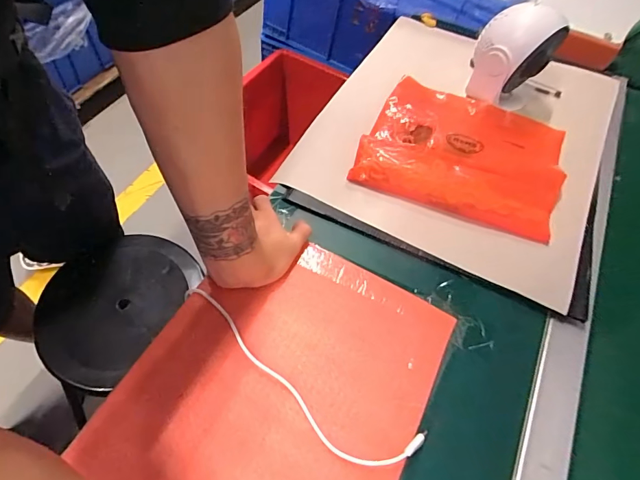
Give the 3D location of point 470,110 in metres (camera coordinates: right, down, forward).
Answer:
(0.227, -0.197, 0.632)

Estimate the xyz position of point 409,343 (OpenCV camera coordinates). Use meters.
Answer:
(0.090, 0.106, 0.417)

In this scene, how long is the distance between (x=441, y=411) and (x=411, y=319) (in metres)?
0.091

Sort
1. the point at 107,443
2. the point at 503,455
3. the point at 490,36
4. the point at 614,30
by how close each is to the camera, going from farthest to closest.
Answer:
1. the point at 614,30
2. the point at 490,36
3. the point at 503,455
4. the point at 107,443

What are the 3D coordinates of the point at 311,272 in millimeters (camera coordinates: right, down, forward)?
(-10, 37, 450)

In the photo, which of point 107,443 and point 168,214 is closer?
point 107,443

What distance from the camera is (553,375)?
425 millimetres

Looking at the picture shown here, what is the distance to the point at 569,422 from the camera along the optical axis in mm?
390

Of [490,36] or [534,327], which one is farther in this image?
[490,36]

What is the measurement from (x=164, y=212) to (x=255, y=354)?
1.052 m

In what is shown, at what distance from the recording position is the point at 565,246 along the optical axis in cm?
52.1

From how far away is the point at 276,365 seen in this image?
0.388 meters

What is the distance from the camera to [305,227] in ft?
1.531

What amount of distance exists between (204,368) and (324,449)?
13.1cm

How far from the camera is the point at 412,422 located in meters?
0.371

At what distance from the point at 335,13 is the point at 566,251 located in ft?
2.255

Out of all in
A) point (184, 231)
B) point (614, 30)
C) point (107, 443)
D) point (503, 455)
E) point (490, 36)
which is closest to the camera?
point (107, 443)

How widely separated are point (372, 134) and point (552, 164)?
0.240m

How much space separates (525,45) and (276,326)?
1.641ft

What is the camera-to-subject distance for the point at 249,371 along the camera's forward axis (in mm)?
378

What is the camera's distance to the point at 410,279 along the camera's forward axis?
1.555 feet

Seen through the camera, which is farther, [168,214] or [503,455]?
[168,214]

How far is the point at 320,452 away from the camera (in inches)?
13.70
